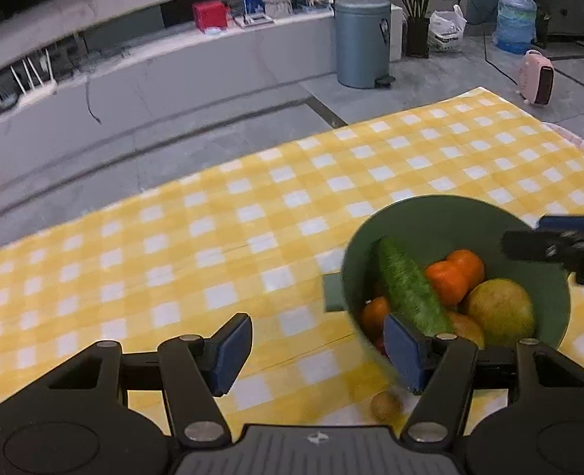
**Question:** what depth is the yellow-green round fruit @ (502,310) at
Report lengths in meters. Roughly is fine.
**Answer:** ~0.28 meters.

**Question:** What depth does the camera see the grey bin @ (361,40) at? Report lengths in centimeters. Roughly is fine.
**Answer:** ~146 centimeters.

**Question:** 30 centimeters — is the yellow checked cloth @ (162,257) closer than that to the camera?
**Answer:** No.

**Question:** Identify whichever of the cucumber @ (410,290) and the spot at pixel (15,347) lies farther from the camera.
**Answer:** The spot at pixel (15,347).

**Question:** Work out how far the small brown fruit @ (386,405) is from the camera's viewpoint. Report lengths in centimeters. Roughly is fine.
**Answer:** ~27 centimeters.

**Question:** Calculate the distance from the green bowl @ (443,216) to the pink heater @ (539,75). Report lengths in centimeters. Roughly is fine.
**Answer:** ~148 centimeters.

